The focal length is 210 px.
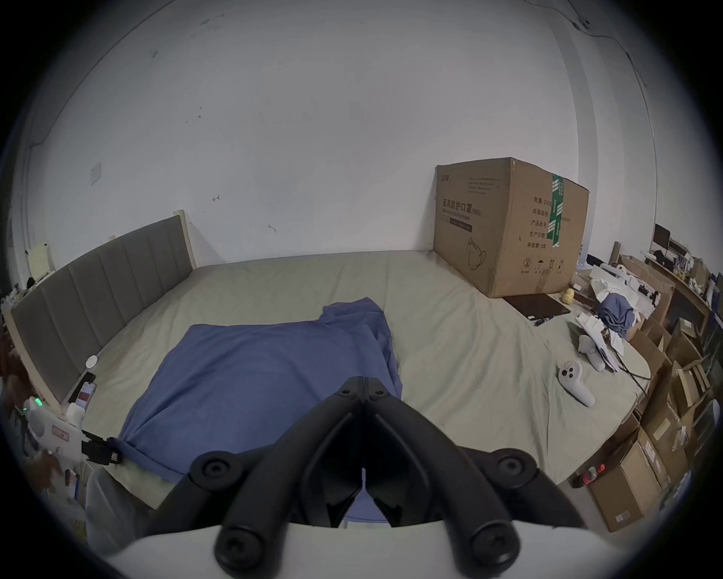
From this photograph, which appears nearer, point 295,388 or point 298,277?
point 295,388

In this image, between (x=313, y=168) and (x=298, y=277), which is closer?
(x=298, y=277)

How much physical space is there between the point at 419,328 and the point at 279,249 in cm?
93.5

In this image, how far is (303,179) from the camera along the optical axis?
1.01m

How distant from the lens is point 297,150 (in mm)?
931

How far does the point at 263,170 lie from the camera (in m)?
0.95

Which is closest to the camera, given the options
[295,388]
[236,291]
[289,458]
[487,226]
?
[289,458]

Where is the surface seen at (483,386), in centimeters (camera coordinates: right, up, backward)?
(24.9, -19.7, -36.3)

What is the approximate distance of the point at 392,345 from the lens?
489 millimetres

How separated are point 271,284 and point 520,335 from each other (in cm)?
89.7

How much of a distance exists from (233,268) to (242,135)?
742 millimetres

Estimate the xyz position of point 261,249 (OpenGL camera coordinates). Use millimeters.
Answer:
(-577, 236, -1146)

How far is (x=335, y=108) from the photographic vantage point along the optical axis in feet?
2.76

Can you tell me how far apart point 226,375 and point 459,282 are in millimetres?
838

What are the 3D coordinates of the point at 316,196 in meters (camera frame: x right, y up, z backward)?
(-0.238, 0.495, -1.057)

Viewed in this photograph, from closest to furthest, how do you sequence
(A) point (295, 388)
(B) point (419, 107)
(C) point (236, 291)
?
(A) point (295, 388)
(C) point (236, 291)
(B) point (419, 107)

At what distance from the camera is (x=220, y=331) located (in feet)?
1.76

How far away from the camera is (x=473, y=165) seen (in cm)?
69.1

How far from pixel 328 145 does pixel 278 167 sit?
0.941 ft

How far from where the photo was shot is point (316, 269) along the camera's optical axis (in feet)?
3.15

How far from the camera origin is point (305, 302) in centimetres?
68.7

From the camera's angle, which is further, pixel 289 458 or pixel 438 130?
pixel 438 130

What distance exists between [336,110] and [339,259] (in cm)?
80.1
